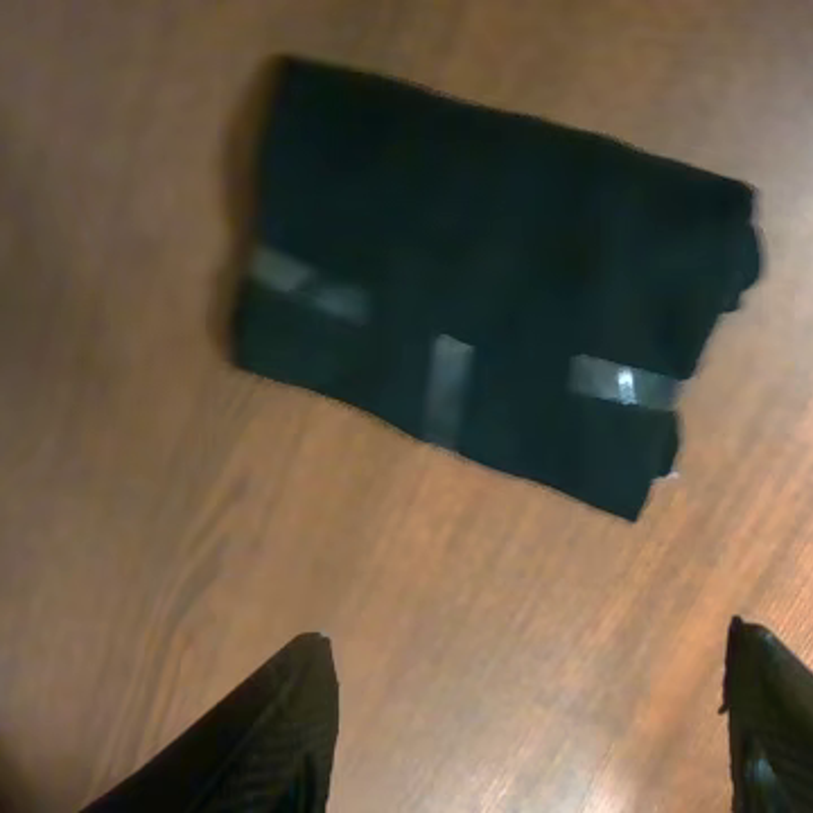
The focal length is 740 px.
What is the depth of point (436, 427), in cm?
28.3
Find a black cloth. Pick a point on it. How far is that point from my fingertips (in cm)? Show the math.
Where the fingertips would meet: pixel (497, 672), depth ≈ 9.5 cm
Black cloth: pixel (488, 229), depth ≈ 26.2 cm
Forward = object depth - fingertip depth = 26.2 - 9.5 = 16.7 cm
Right of the fingertips ≈ -0.4 cm
Down from the fingertips ≈ -9.7 cm
Distance = √(forward² + right² + down²) = √(16.7² + (-0.4)² + (-9.7)²) = 19.3 cm
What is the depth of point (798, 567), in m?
0.332
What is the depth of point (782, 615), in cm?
34.0
